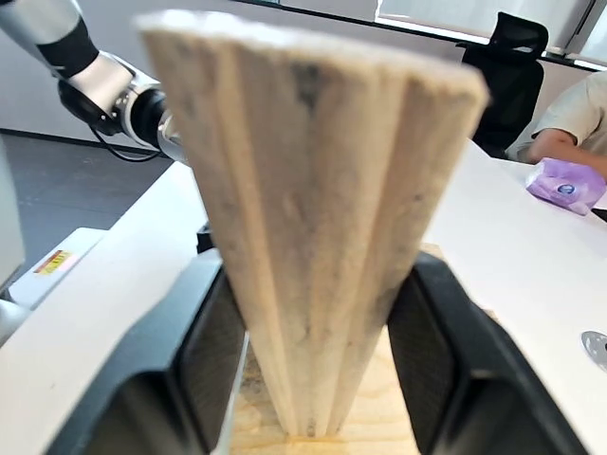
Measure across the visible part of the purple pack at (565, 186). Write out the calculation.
True size ~ 8.8 cm
Endpoints: (558, 204), (575, 163)
Size in the image = sqrt((575 - 558)**2 + (204 - 163)**2) = 44 px
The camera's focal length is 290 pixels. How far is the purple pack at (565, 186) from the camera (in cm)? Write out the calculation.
Depth = focal length * true size / size in the image = 290 * 8.8 / 44 = 58.0 cm
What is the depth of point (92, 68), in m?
0.291
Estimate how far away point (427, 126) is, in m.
0.051
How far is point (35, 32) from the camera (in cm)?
24.0
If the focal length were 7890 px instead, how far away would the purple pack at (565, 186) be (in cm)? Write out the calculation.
Depth = focal length * true size / size in the image = 7890 * 8.8 / 44 = 1578.0 cm
